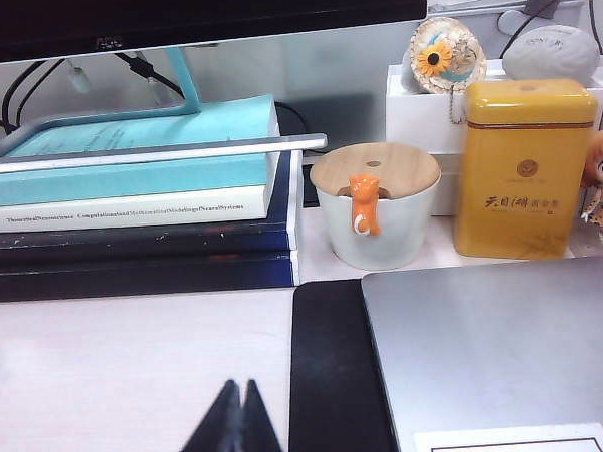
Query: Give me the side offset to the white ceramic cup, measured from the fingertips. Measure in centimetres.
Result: right: 9.4
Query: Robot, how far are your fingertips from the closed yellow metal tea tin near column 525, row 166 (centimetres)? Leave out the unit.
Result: 31.3
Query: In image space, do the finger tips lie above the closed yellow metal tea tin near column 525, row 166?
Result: no
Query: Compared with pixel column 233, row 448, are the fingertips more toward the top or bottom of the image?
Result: top
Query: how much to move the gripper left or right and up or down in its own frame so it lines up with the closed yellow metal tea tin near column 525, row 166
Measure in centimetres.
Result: right: 17.9, down: 6.8
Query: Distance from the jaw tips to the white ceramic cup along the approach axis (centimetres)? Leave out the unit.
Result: 23.4
